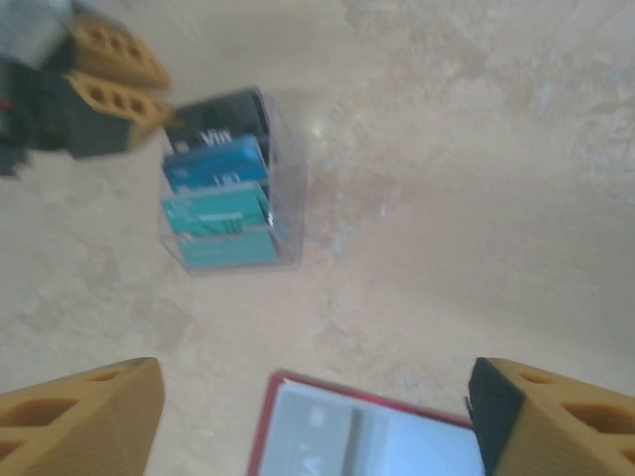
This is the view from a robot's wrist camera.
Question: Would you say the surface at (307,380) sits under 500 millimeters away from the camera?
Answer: yep

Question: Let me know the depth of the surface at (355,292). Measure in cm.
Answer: approx. 27.8 centimeters

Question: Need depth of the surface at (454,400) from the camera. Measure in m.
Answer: approx. 0.231 meters

